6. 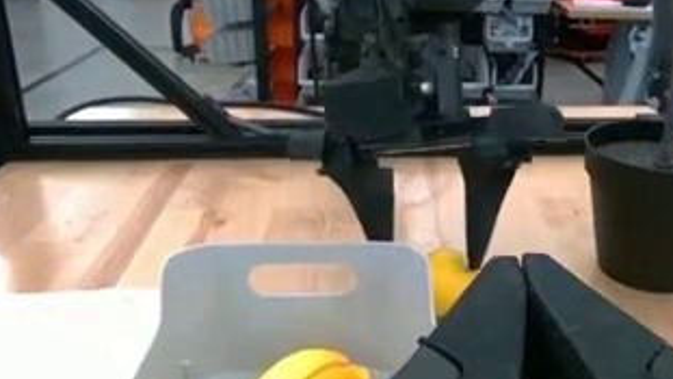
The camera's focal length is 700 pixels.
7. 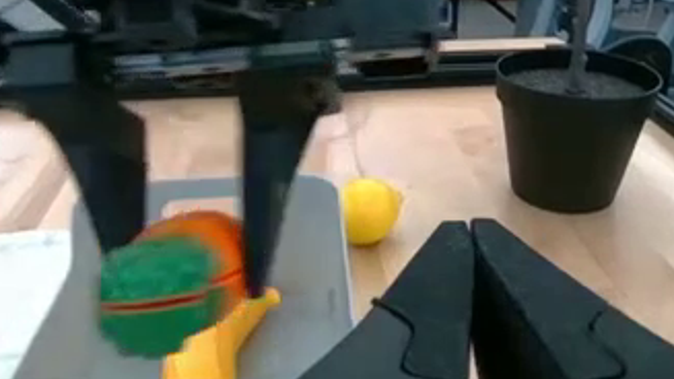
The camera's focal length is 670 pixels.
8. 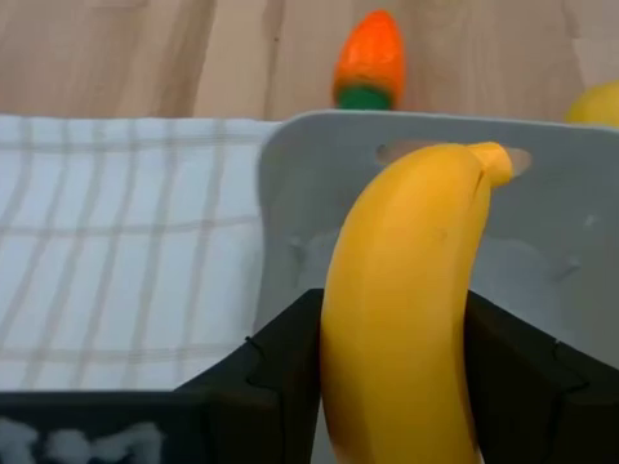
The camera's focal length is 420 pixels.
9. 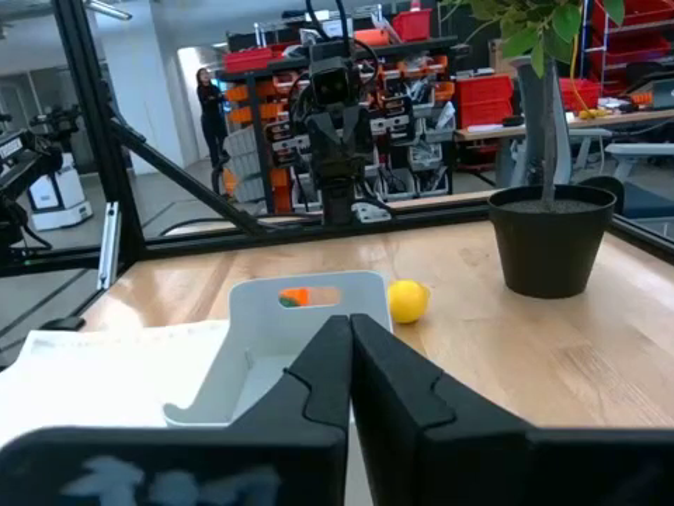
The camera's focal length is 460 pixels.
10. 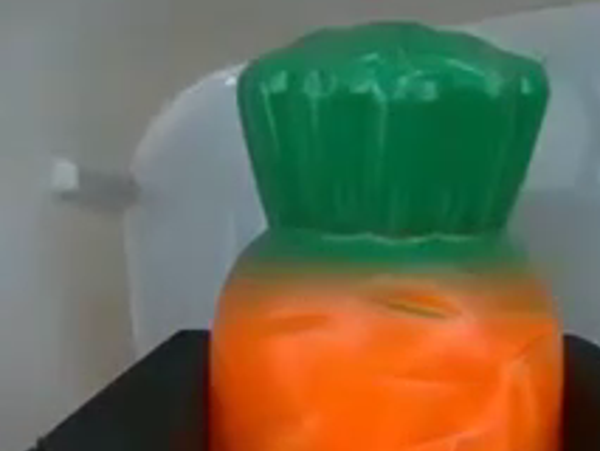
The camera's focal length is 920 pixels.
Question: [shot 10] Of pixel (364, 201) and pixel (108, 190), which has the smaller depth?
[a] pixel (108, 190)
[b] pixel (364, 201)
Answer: [b]

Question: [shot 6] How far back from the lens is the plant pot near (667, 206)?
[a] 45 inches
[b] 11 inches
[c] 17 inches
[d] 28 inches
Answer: [c]

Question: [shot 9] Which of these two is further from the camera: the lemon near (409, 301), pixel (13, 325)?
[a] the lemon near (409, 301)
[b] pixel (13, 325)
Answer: [b]

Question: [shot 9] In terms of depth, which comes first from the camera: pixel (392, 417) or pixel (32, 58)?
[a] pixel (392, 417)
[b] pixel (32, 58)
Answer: [a]

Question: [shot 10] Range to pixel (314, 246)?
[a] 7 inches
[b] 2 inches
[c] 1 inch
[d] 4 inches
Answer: [d]

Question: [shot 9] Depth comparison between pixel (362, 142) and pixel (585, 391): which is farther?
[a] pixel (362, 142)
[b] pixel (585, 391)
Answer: [a]

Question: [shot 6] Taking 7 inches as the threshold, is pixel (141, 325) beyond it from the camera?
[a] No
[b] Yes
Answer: [b]

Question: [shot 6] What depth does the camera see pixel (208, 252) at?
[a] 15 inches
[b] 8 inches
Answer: [a]

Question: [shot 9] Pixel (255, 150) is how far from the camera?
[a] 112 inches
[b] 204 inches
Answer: [a]

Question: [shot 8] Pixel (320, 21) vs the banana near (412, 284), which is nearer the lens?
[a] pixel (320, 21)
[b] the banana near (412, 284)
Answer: [b]

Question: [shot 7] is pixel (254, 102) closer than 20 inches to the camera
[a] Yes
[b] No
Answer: [a]

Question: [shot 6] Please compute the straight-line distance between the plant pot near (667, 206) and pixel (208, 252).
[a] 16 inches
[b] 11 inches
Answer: [b]

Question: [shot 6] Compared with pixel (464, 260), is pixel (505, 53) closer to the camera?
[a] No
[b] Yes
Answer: [a]

